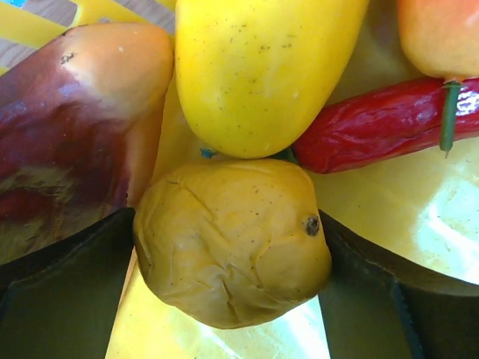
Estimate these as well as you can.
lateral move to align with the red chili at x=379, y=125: right: 5.5 cm
